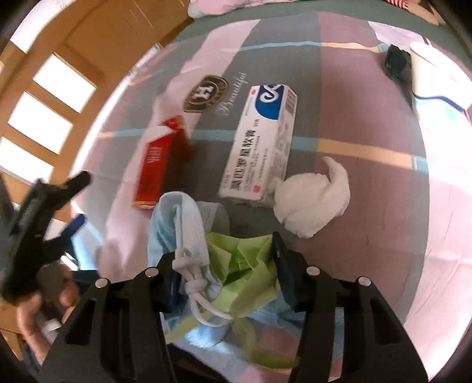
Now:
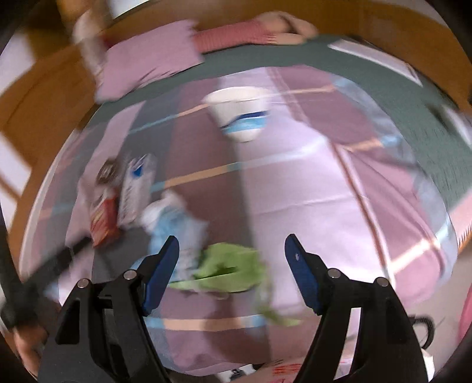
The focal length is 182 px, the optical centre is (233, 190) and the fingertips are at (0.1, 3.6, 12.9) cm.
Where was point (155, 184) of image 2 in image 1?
[299, 139]
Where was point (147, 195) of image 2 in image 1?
[285, 151]
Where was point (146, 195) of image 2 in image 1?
[284, 150]
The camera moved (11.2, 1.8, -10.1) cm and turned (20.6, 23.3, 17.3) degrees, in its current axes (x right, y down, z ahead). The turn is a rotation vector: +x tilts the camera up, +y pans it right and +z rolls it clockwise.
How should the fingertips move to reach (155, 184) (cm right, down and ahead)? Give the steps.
Match in image 1: (299, 139)
Lens distortion: too large to triangulate
Depth by eye: about 28.2 cm
Right of the camera: about -13.0 cm
Down from the camera: about -1.0 cm
From the fingertips = (right, down, depth) - fingertips = (-13.0, -1.0, 28.2) - (0.1, 3.6, 12.9) = (-13.1, -4.6, 15.3) cm
Between the fingers? no
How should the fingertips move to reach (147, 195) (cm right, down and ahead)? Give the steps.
Match in image 1: (285, 151)
Lens distortion: too large to triangulate
Depth by eye: about 26.3 cm
Right of the camera: about -13.6 cm
Down from the camera: about 0.7 cm
From the fingertips = (right, down, depth) - fingertips = (-13.6, 0.7, 26.3) - (0.1, 3.6, 12.9) = (-13.7, -2.9, 13.4) cm
Between the fingers? no
